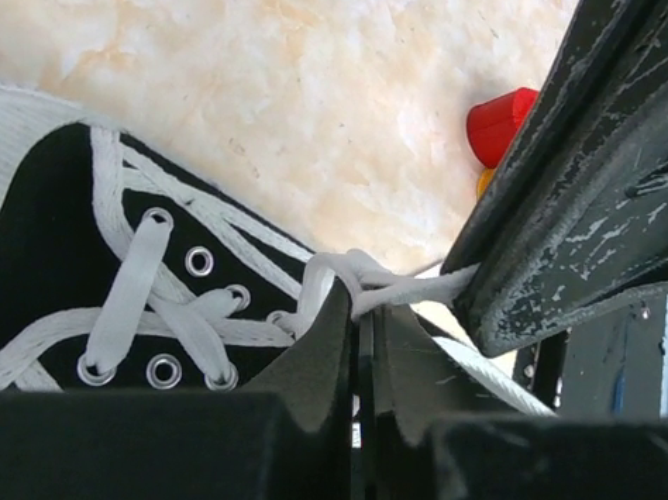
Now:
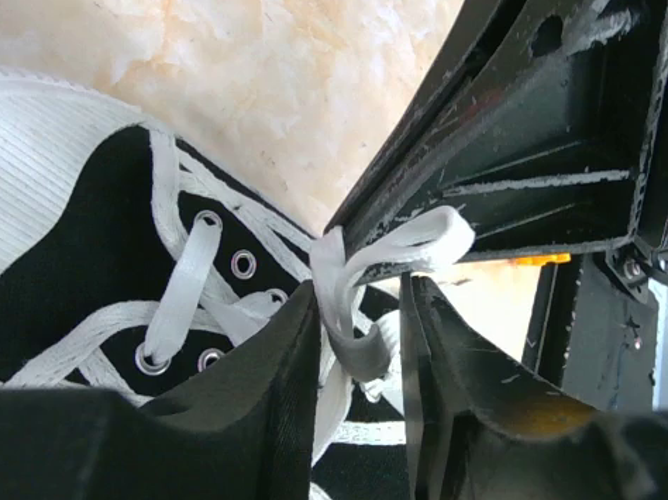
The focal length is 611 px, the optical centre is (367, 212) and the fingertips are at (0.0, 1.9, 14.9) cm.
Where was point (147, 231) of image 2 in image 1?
[89, 233]
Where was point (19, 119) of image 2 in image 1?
out of view
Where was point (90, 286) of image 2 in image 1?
[28, 296]
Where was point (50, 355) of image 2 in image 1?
out of view
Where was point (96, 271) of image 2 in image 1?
[34, 279]
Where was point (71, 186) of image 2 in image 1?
[3, 192]
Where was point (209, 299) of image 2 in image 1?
[161, 300]
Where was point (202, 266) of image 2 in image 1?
[149, 267]
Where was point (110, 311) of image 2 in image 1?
[49, 321]
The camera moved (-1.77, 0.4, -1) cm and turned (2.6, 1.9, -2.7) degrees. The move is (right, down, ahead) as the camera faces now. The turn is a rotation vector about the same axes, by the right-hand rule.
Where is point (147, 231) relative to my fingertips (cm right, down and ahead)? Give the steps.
Same point in image 1: (89, 233)
Lens distortion: small
Without the rotation = (89, 233) rotated by (-2.6, -1.9, 2.7) degrees = (62, 248)
Parallax in x = 62 - 147 = -85 px
Pixels from centre = 62 - 367 = -305 px
Depth = (focal length · move right - pixels from centre · move ahead) / parallax = (611 · (-1.77) - (-305) · (-1)) / (-85) = (-1081.47 - 305) / (-85) = -1386.47 / (-85) = 16.3 cm
Right of the camera = (x - centre x) · depth / focal length = (147 - 367) · 16.3 / 611 = -5.9 cm
Down from the camera = (y - centre y) · depth / focal length = (231 - 212) · 16.3 / 611 = 0.5 cm
From the fingertips = (right, down, depth) - fingertips = (-5.9, 0.5, 16.3) - (0.0, 1.9, 14.9) = (-5.9, -1.4, 1.4) cm
If I closed now, would that point be between the fingertips? no
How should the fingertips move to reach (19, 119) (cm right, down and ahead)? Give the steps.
Same point in image 1: out of view, so can't triangulate
Estimated depth ≈ 14.8 cm
Right of the camera = (x - centre x) · depth / focal length = (19 - 367) · 14.8 / 611 = -8.4 cm
Down from the camera = (y - centre y) · depth / focal length = (119 - 212) · 14.8 / 611 = -2.3 cm
From the fingertips = (right, down, depth) - fingertips = (-8.4, -2.3, 14.8) - (0.0, 1.9, 14.9) = (-8.4, -4.2, -0.1) cm
If I closed now, would that point be between the fingertips? no
